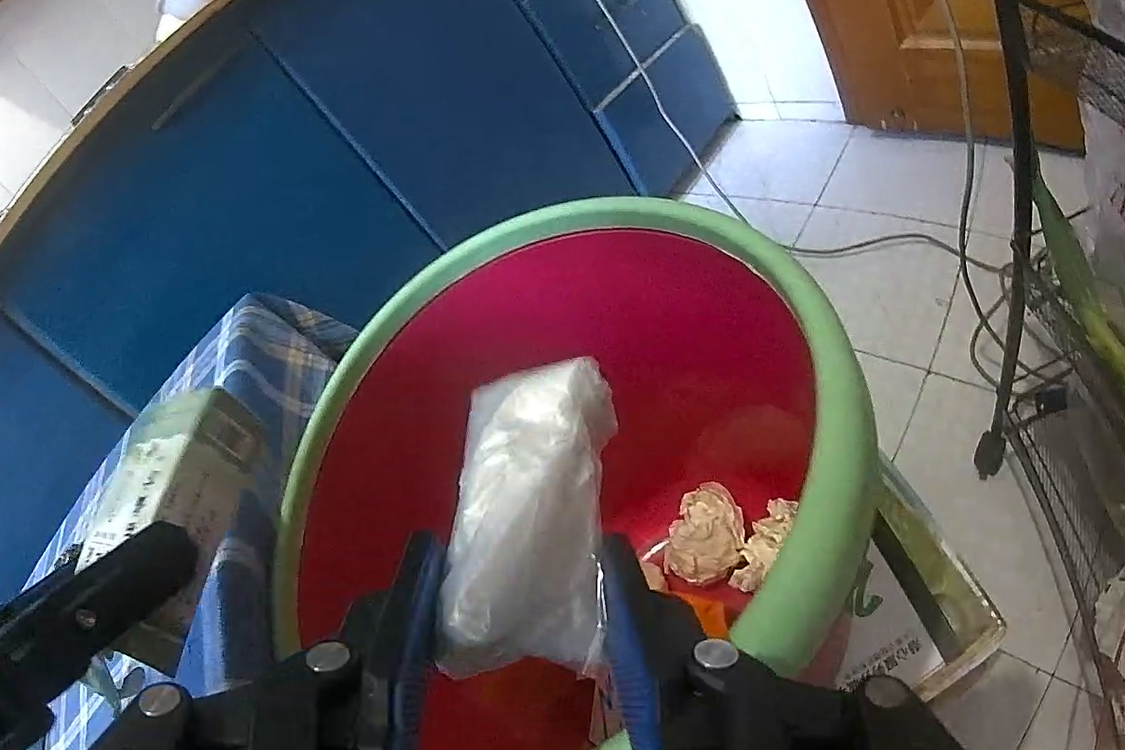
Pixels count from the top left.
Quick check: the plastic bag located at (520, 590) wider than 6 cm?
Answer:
no
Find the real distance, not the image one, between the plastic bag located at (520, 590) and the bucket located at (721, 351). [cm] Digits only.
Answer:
18.8
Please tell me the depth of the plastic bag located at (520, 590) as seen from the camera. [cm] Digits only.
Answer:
9.9
